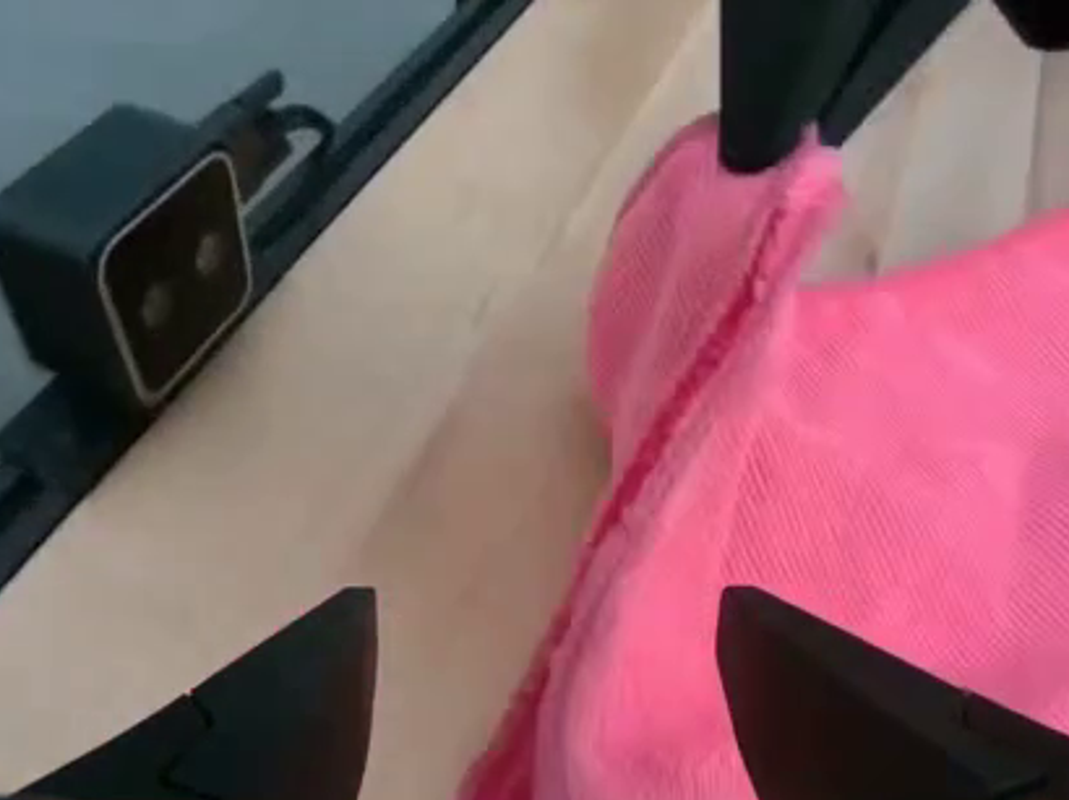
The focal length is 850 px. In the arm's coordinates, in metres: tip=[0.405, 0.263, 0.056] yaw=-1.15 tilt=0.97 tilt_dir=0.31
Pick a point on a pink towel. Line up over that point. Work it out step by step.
Pink towel: at (984, 446)
Spot straight below the gripper: (478, 766)
Error right in the image ≈ 0.130 m
Error up in the image ≈ 0.083 m
Image right, in the arm's axes = (cos(yaw), sin(yaw)) = (cos(-1.15), sin(-1.15)) = (0.408, -0.913)
Image up, in the arm's axes = (-sin(yaw), cos(yaw)) = (0.913, 0.408)
Move = error right * image right + error up * image up = 0.130 * (0.408, -0.913) + 0.083 * (0.913, 0.408) = (0.129, -0.085) m
New position = tip + move = (0.405, 0.263) + (0.129, -0.085) = (0.534, 0.178) m
Length of the move = sqrt(0.129^2 + (-0.085)^2) = 0.154 m
Lined up before the move (within 0.02 m)? 0.154 >= 0.02, so no
